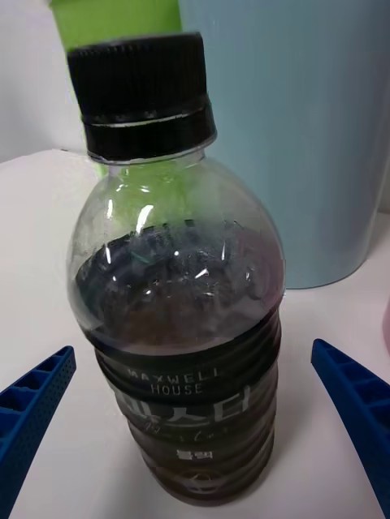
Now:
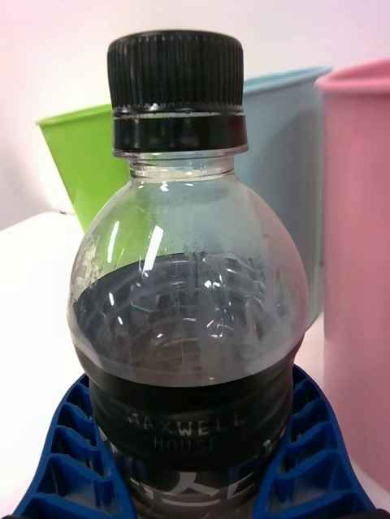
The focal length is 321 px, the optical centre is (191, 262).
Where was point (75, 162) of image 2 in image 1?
hidden
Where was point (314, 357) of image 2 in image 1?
[368, 298]
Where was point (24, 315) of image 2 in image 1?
[22, 243]
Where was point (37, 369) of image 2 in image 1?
[38, 298]
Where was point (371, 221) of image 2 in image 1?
out of view
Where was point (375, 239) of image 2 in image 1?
out of view
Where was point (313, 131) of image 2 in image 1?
out of view
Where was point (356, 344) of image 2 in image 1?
out of view
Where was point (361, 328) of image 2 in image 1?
out of view
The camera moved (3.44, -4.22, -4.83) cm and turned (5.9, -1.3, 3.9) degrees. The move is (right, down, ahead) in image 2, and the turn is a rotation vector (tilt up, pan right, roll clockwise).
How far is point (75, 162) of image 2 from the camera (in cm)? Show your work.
Match in image 1: hidden, so can't triangulate
Estimated depth ≈ 34.2 cm
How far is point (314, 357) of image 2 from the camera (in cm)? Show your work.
Match in image 1: (368, 298)
Lens distortion: small
Without the rotation = (368, 298) rotated by (-5.9, 1.3, -3.9) degrees = (384, 320)
Shift in x = 384 - 314 = 70 px
Pixels from centre = 384 - 191 = 193 px
Depth = (focal length * move right - pixels from centre * move ahead) / shift = (321 * 3.44 - 193 * (-4.83)) / 70 = (1104.24 - (-932.19)) / 70 = 2036.43 / 70 = 29.1 cm
